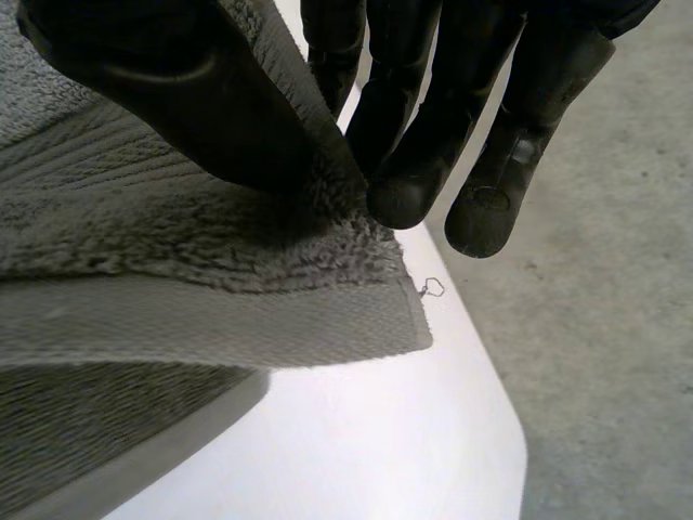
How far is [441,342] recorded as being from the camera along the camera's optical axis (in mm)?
533

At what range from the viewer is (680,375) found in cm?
51.4

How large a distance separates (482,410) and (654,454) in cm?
22.9

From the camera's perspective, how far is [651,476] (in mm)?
554

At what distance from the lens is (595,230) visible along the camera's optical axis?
20.48 inches

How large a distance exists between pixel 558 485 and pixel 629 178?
1.450ft

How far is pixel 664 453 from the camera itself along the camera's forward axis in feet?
1.775

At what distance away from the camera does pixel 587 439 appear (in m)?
0.581

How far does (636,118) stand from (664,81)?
0.042m

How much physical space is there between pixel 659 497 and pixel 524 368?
0.751ft

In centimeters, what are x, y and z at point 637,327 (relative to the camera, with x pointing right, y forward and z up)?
(36.5, 52.3, -8.8)

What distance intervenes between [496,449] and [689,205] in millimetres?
366

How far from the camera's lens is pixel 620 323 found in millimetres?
530

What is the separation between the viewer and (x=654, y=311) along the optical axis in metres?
0.511

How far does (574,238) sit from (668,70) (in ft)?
0.665

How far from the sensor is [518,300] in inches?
22.89

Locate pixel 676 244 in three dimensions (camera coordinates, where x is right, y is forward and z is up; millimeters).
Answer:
(384, 486, 14)

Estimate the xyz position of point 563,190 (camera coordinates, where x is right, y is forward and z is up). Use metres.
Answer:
(0.274, 0.526, 0.082)
